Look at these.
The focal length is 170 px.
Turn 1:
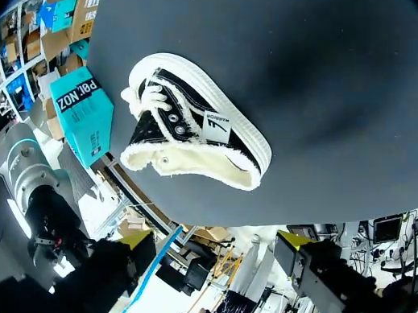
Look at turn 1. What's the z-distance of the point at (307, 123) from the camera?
17.3 centimeters
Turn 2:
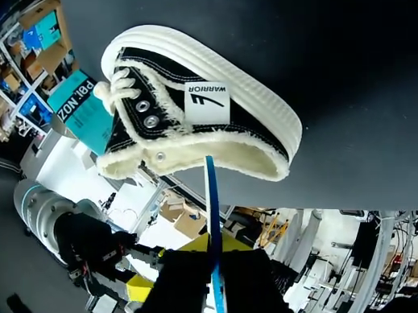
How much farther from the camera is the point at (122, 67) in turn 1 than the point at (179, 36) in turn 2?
17.1 centimeters
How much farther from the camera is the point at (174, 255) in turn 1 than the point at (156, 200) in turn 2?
107.9 centimeters
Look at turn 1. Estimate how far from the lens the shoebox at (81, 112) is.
35.3 centimeters
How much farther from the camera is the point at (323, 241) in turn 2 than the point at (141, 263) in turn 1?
221.3 centimeters
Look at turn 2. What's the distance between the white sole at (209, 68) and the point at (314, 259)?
448.3 centimeters
